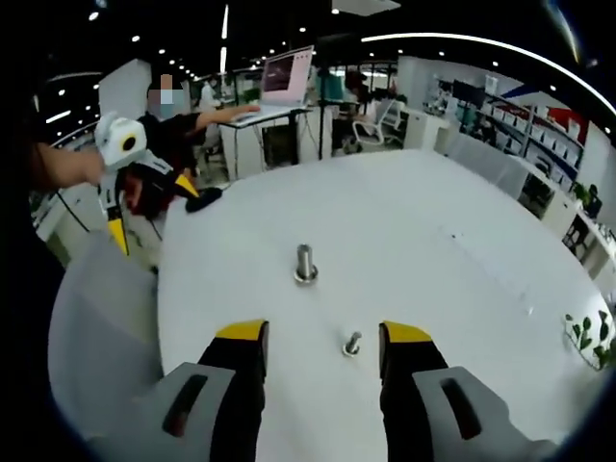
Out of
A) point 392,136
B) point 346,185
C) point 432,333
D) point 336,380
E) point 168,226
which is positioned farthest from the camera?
point 392,136

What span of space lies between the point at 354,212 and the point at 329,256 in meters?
0.143

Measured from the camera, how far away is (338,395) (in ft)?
0.585

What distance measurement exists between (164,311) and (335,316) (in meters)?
0.272

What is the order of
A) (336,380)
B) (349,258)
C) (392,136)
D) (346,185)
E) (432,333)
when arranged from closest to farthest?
(336,380)
(432,333)
(349,258)
(346,185)
(392,136)

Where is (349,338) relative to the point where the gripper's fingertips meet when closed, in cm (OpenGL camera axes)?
(4.1, -7.0, -10.9)

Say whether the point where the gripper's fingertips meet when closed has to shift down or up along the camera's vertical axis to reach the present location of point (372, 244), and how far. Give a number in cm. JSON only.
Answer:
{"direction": "up", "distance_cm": 4.4}

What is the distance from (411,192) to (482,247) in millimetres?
252

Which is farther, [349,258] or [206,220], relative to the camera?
[206,220]

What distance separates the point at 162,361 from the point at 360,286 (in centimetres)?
32.0

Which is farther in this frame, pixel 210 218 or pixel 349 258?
pixel 210 218

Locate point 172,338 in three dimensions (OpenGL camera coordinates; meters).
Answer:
(-0.205, -0.150, -0.216)

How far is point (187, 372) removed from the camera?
0.053m

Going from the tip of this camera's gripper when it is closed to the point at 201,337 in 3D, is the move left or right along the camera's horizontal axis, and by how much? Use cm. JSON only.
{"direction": "left", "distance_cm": 15.9}

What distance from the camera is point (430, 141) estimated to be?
255.7 cm

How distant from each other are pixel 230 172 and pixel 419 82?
339.2 centimetres

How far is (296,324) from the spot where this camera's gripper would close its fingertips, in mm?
140

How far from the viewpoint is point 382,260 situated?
1.095ft

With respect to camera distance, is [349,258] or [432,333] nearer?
[432,333]

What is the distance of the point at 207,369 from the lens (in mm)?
58

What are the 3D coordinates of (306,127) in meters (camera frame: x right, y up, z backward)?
(-0.077, 1.064, -1.821)

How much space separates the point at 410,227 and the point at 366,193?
0.154 metres

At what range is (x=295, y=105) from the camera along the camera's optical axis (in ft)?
1.985

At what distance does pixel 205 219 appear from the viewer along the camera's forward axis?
42.6 centimetres

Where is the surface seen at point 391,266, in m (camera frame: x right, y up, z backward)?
(0.129, -0.052, -0.324)

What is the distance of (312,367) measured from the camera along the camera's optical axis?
0.206 meters

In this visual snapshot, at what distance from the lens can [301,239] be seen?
376 millimetres
